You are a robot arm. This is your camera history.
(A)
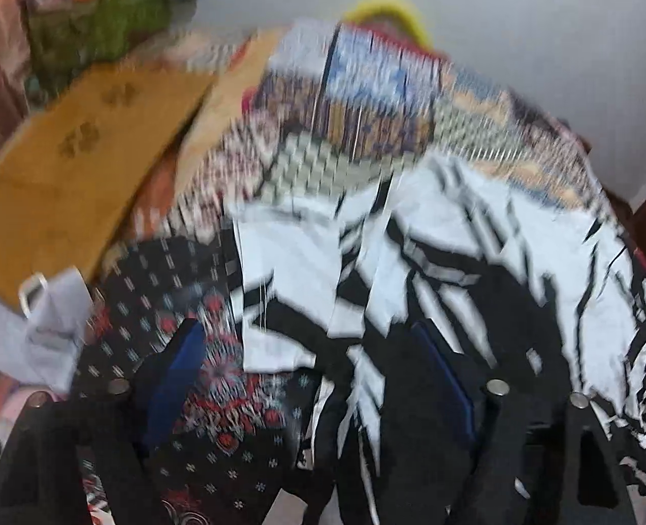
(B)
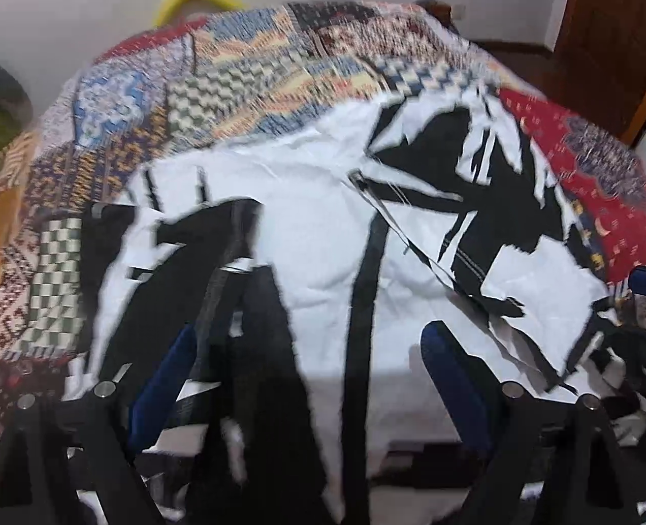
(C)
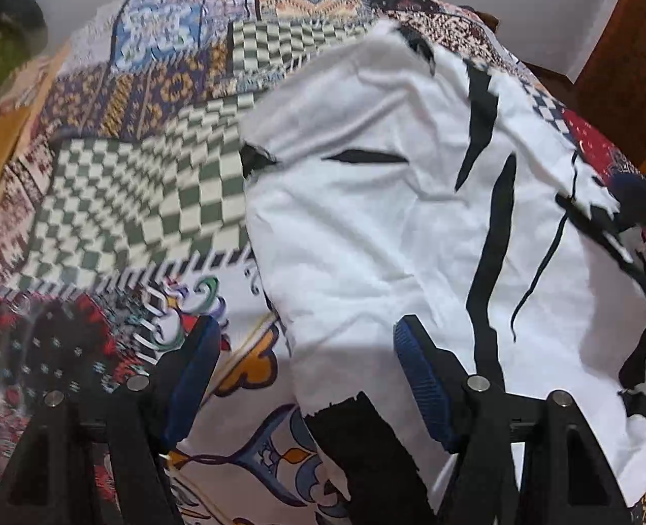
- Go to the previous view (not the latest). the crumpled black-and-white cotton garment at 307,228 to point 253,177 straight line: 5.5 centimetres.
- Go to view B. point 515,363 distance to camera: 12.8 centimetres.
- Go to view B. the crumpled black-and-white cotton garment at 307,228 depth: 16.5 centimetres.
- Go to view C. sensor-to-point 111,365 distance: 13.4 centimetres.
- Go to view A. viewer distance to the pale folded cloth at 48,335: 21.2 centimetres.
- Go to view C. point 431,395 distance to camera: 8.2 centimetres.
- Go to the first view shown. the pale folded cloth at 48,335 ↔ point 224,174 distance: 25.6 centimetres.
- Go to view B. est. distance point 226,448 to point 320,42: 48.9 centimetres.
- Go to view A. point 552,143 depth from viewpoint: 49.2 centimetres.
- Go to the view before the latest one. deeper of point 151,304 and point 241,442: Point 151,304.
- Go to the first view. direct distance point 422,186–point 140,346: 28.6 centimetres.
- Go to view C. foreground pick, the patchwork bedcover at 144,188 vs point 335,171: Point 335,171.
